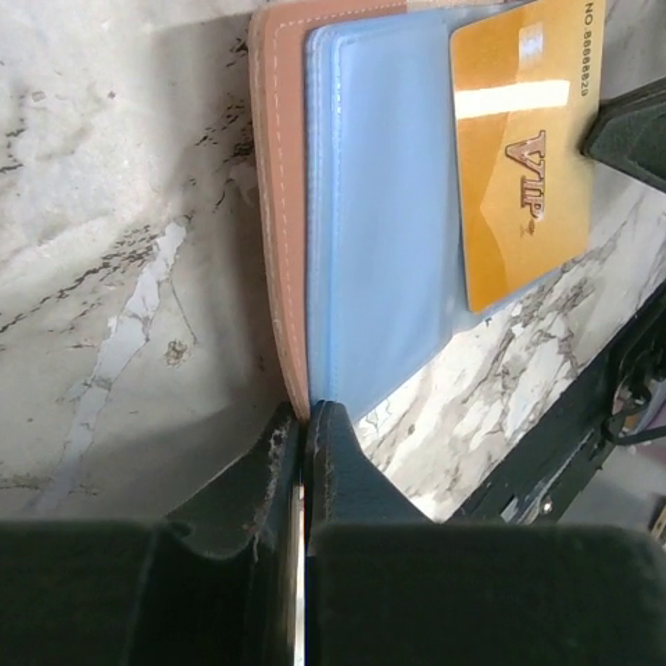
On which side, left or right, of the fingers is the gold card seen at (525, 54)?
right
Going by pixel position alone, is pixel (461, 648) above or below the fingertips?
below
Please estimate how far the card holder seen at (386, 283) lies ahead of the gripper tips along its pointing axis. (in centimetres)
about 2.3 cm
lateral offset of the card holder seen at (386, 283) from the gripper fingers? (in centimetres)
right 1.8 cm
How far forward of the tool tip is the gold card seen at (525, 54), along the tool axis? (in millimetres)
about 76 mm
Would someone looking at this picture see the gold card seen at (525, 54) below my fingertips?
no
